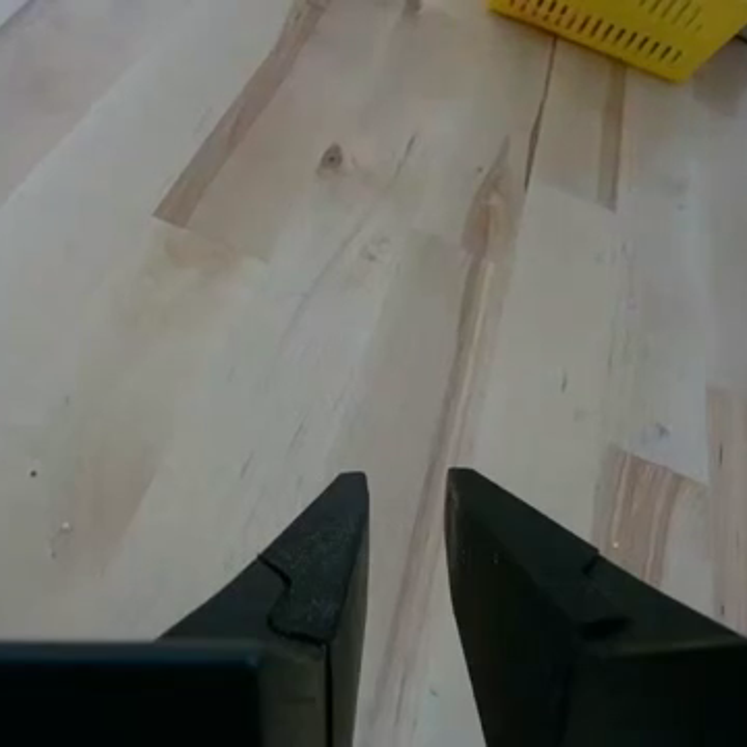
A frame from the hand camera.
Operator: does the yellow tray at column 660, row 34 fall within 800 millimetres of gripper tips
Write 1 for yes and 0 for no.
Robot: 1
